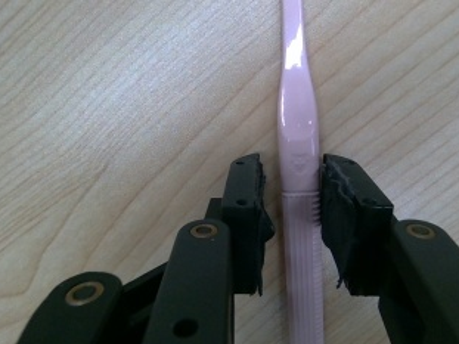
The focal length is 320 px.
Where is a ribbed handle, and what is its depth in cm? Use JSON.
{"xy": [301, 226], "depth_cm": 9.3}
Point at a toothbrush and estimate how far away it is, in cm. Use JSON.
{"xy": [300, 157], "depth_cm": 8.9}
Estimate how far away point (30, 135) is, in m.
0.102
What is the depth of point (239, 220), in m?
0.072
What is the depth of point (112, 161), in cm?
10.5
